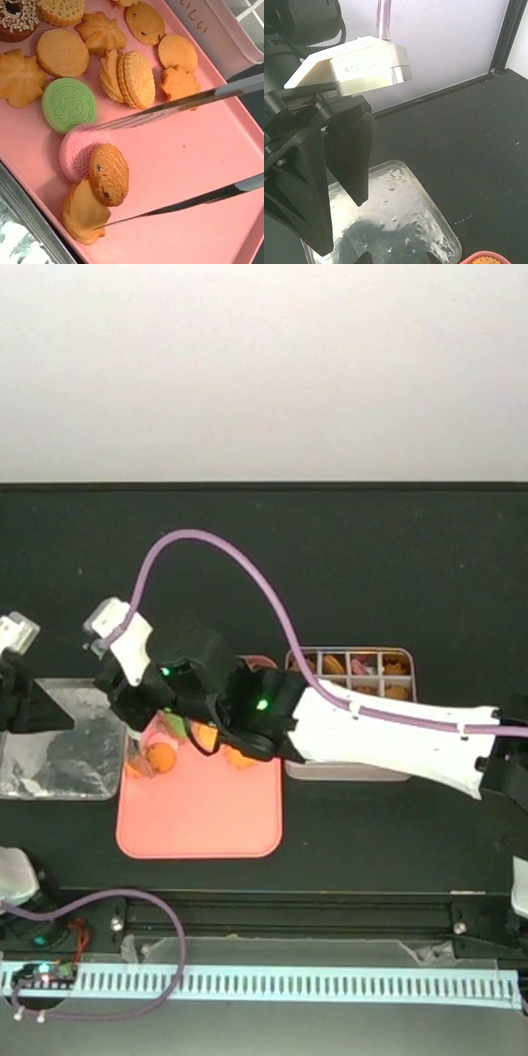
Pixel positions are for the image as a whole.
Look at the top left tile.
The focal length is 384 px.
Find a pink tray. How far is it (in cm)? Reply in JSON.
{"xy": [195, 159], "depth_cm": 33.2}
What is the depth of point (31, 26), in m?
0.273
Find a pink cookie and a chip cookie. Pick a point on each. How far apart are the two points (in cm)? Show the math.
Pink cookie: at (75, 155), depth ≈ 26.3 cm
Chip cookie: at (110, 173), depth ≈ 26.0 cm
Offset across the image ≈ 2.7 cm
Depth offset = 26.3 - 26.0 = 0.3 cm
Total distance = sqrt(offset across the image^2 + depth offset^2) = sqrt(2.7^2 + 0.3^2) = 2.7 cm
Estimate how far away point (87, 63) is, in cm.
29.8
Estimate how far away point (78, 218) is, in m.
0.246
